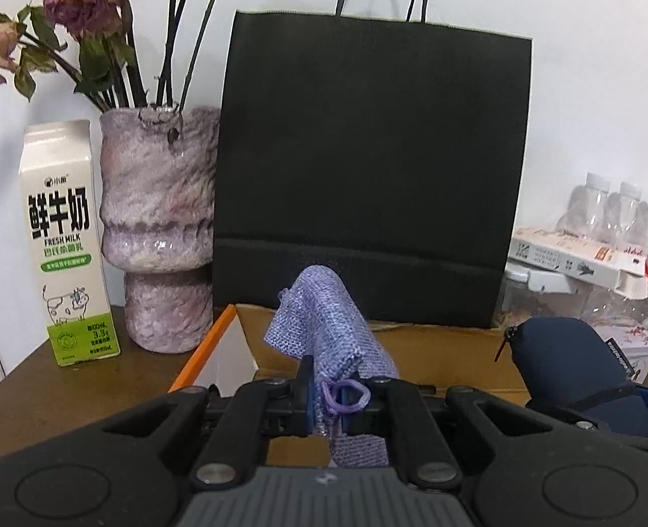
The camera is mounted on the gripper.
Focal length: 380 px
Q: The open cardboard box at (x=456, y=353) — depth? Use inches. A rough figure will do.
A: The camera is 12 in from the open cardboard box at (x=456, y=353).
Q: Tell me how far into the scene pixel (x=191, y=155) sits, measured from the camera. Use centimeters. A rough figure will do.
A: About 30 cm.
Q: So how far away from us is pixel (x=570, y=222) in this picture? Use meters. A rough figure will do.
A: Looks like 0.38 m.
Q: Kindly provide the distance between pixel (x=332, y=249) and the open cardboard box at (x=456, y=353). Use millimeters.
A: 144 mm
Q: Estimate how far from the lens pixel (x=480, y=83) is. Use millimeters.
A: Somewhere near 252 mm.
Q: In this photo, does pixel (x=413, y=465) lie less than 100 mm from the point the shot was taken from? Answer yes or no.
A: yes
